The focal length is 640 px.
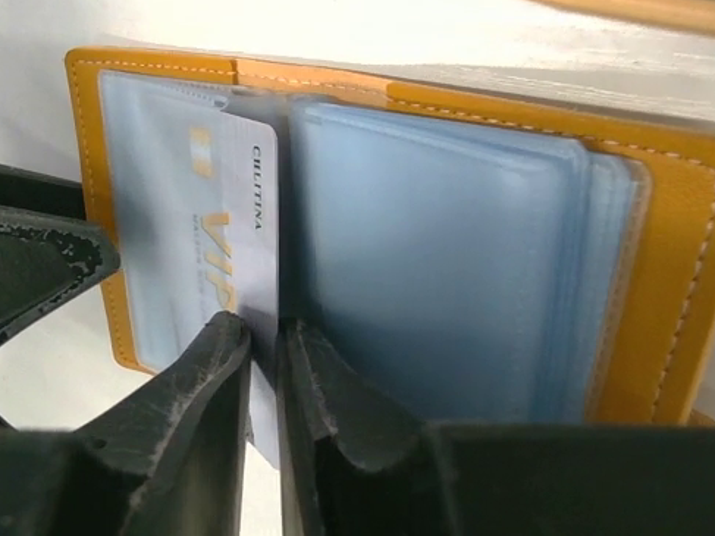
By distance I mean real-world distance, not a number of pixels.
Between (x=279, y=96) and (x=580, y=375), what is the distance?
81 mm

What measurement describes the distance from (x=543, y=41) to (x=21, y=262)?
0.127 metres

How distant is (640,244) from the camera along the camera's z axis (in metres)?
0.100

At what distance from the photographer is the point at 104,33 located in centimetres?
16.4

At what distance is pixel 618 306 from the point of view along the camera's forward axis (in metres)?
0.104

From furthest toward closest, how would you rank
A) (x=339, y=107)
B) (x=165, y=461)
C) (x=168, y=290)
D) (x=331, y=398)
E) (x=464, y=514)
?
(x=168, y=290) > (x=339, y=107) > (x=331, y=398) > (x=165, y=461) > (x=464, y=514)

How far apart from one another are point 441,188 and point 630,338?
0.125 ft

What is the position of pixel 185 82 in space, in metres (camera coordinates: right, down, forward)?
(-0.042, -0.045, 0.148)

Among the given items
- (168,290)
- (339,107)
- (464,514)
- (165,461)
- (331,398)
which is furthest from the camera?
(168,290)

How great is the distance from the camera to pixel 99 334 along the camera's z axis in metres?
0.226

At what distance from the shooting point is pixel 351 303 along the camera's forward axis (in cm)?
13.0

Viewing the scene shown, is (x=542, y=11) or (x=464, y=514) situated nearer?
(x=464, y=514)

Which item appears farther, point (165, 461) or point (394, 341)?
point (394, 341)

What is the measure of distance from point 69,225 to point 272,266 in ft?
0.187

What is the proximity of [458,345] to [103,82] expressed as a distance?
0.115 meters

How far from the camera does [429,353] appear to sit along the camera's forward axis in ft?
0.407

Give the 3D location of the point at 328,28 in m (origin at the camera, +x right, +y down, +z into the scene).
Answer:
(-0.006, -0.048, 0.126)

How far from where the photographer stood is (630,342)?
10.7 centimetres

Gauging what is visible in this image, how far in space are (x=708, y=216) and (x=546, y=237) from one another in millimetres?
21

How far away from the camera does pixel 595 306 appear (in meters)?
0.104

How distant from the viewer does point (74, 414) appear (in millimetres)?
266

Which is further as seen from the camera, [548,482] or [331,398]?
[331,398]

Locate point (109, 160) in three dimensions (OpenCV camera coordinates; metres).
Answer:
(-0.069, -0.030, 0.168)
